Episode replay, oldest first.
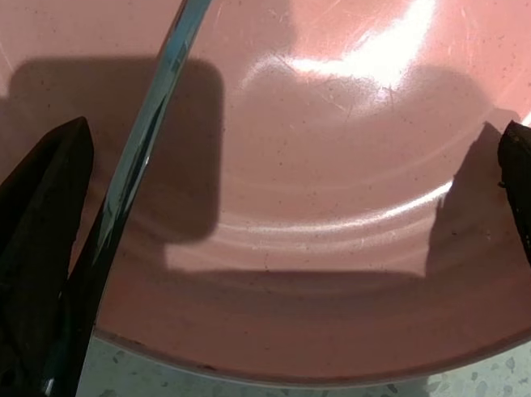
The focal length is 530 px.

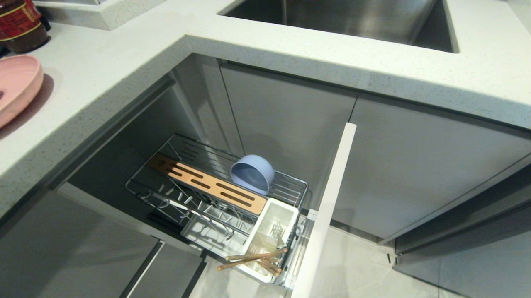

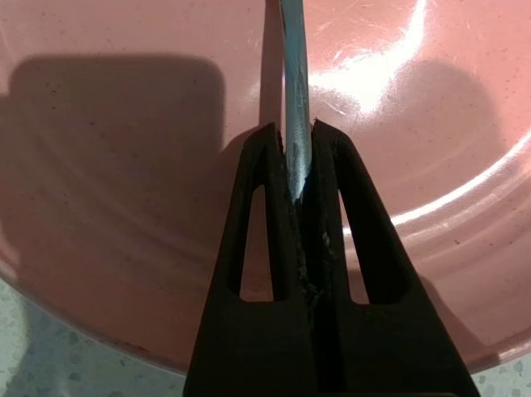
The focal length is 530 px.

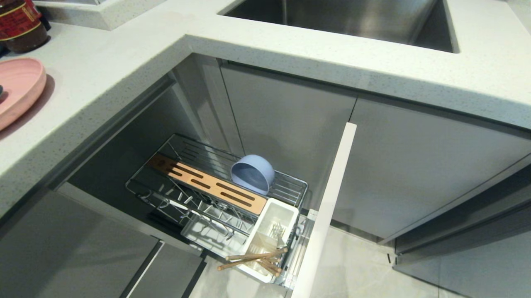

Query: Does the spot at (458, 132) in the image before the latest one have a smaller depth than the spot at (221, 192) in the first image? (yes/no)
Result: no
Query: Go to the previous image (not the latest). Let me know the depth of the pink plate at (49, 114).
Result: approximately 13.0 centimeters
